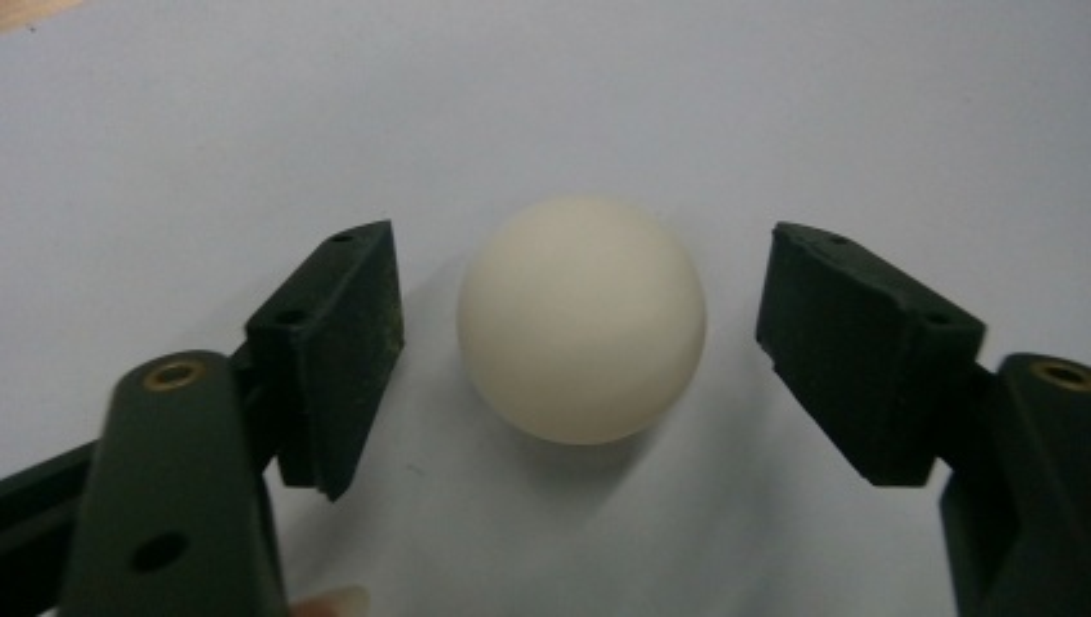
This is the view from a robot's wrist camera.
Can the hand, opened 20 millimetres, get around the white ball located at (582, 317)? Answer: No
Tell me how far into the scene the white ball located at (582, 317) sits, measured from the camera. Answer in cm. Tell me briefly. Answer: The white ball located at (582, 317) sits 7.6 centimetres from the camera.
